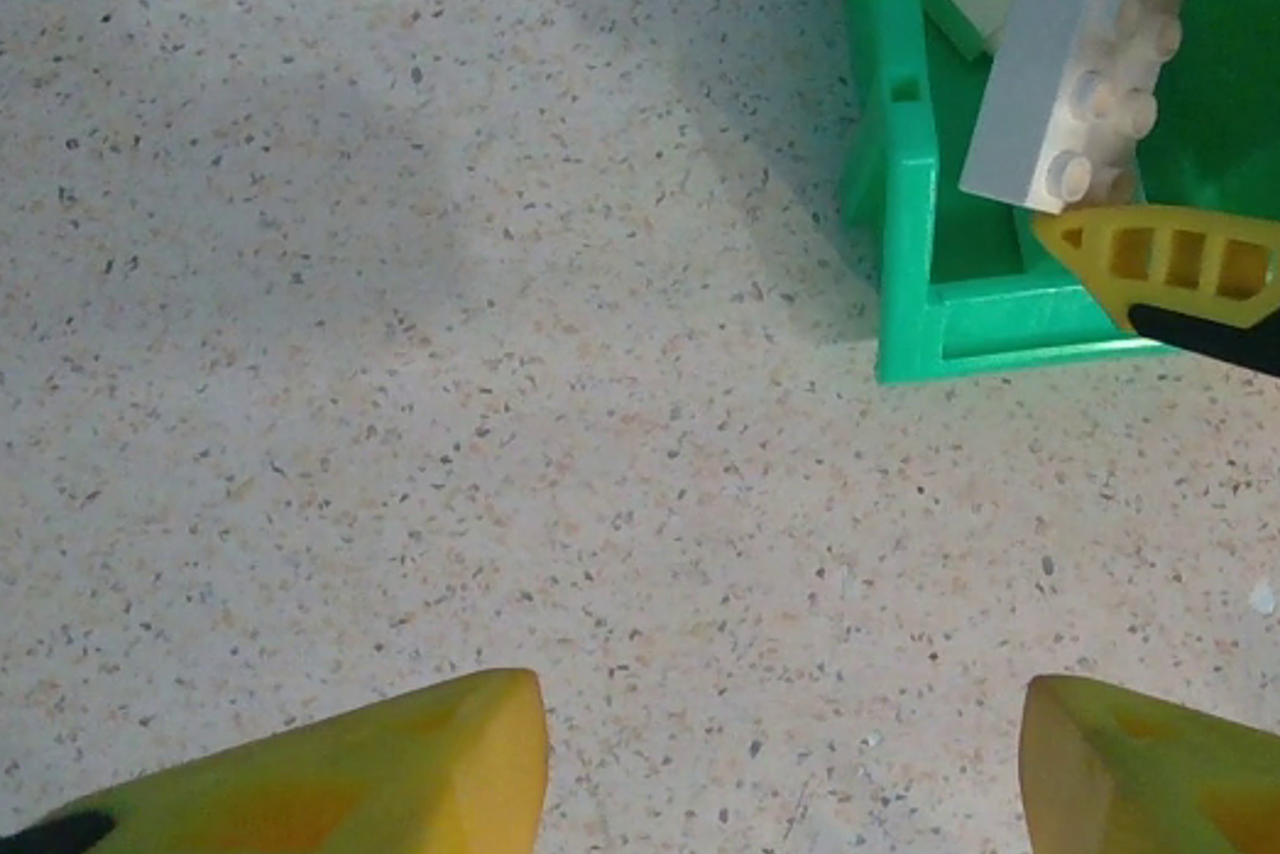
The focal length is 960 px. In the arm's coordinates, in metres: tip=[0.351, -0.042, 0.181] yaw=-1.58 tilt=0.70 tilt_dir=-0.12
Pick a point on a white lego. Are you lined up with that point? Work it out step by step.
White lego: at (1092, 33)
Going straight down, the gripper lands at: (723, 641)
Gap right in the image ≈ 0.067 m
Gap up in the image ≈ 0.121 m
Image right, in the arm's axes = (cos(yaw), sin(yaw)) = (cos(-1.58), sin(-1.58)) = (-0.009, -1.000)
Image up, in the arm's axes = (-sin(yaw), cos(yaw)) = (1.000, -0.009)
Move = gap right · image right + gap up · image up = 0.067 · (-0.009, -1.000) + 0.121 · (1.000, -0.009) = (0.120, -0.068) m
Goal = tip + move = (0.351, -0.042) + (0.120, -0.068) = (0.471, -0.110) m
Length of the move = √(0.120² + (-0.068)²) = 0.138 m
Lined up (within 0.02 m)? 0.138 ≥ 0.02, so no
